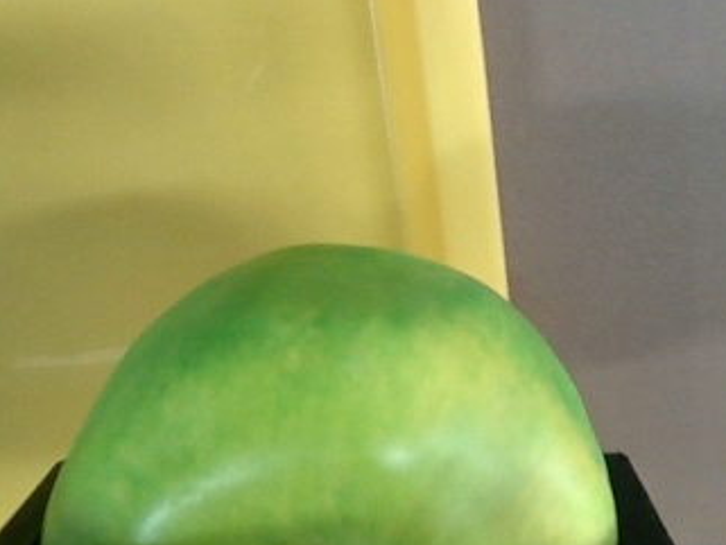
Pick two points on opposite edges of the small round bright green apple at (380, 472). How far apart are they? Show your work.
Physical size ~ 7.5 cm
Endpoints: (59, 472), (607, 472)
Size in pixels = 607 - 59 = 548 px
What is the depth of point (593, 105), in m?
0.237
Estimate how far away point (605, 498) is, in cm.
12.1
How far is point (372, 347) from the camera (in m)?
0.112
